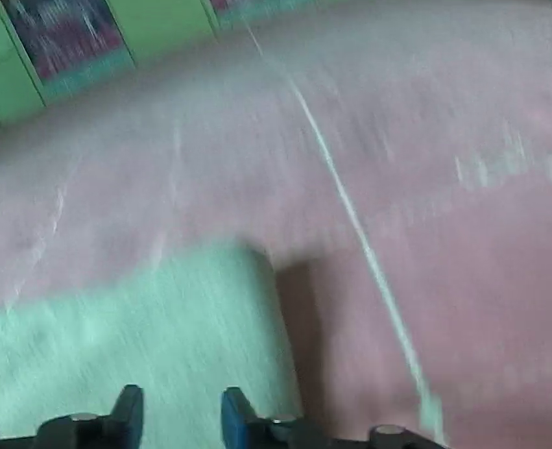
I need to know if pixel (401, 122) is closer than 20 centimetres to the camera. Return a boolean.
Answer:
false
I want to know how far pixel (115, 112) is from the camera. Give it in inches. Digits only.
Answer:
34.2
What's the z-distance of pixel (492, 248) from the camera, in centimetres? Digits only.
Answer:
27.5
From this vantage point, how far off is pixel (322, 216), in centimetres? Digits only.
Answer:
35.8
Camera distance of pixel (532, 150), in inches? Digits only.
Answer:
13.9
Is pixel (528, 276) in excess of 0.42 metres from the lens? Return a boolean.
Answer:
false
